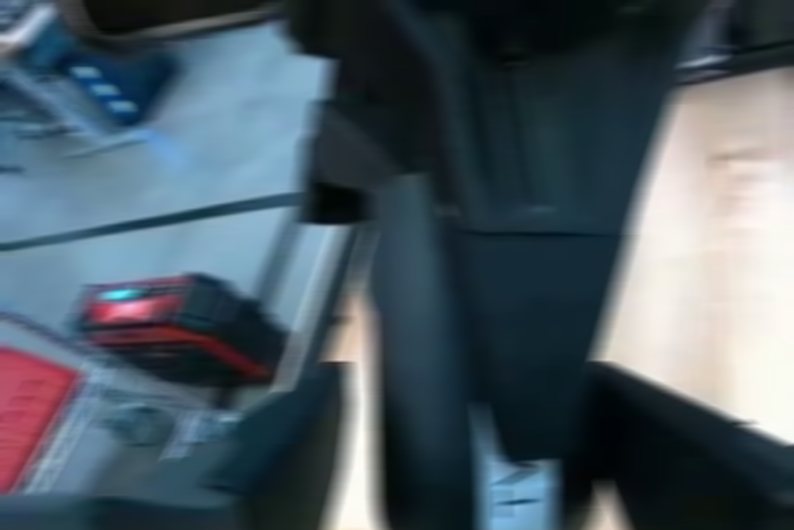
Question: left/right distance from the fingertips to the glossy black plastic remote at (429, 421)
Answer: left 0.9 centimeters

